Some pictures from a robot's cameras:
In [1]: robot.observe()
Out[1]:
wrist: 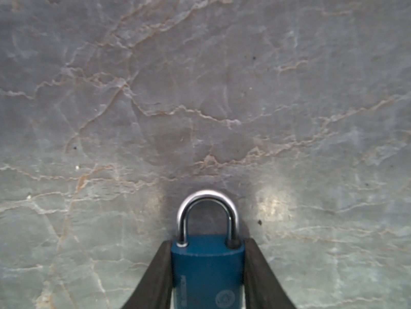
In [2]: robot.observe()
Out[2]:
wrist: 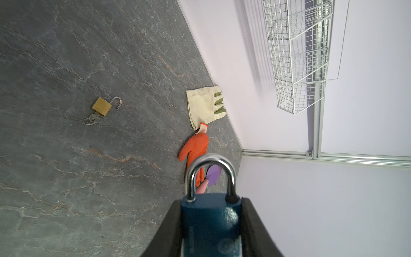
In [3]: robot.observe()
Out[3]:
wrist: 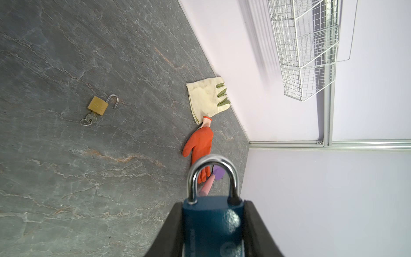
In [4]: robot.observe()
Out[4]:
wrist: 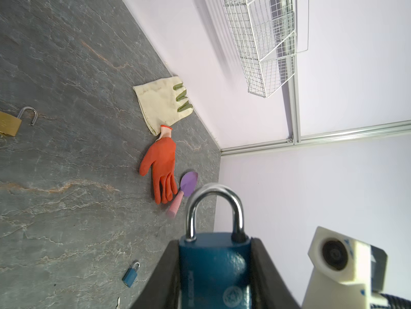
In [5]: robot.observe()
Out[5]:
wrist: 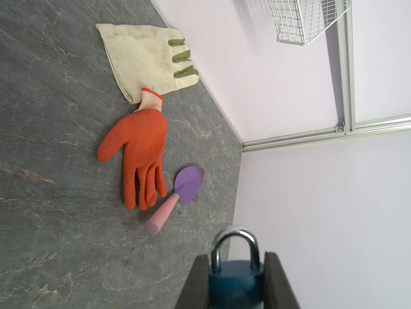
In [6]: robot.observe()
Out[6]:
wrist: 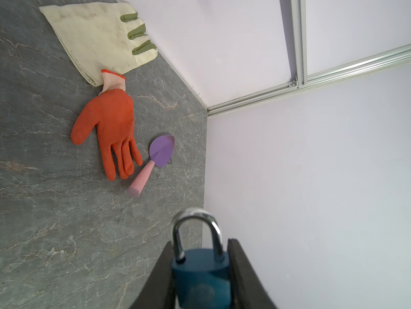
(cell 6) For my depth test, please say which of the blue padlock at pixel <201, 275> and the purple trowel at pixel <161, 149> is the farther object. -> The purple trowel is further away.
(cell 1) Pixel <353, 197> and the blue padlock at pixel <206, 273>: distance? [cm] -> About 8.4 cm.
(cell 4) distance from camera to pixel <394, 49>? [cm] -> Depth: 46.5 cm.
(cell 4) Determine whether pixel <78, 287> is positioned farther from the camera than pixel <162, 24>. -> no
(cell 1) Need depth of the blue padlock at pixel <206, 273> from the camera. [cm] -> 8.2 cm or so.
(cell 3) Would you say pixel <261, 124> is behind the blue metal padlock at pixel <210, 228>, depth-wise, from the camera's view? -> yes
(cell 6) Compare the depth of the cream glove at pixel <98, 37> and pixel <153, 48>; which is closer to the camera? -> That would be the cream glove at pixel <98, 37>.
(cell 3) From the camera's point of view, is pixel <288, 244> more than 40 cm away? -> yes
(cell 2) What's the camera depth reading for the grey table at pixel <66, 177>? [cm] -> Roughly 23.0 cm from the viewpoint.
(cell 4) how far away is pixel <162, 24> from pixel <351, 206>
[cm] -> Estimated: 88.7 cm.
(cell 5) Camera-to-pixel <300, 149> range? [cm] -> I'd estimate 75.9 cm.
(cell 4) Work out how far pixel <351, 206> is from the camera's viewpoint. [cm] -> 64.4 cm or so.
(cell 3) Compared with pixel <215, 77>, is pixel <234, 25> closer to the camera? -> yes
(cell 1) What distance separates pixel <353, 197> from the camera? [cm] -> It's about 9.2 cm away.
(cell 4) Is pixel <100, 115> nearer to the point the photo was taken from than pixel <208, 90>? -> yes
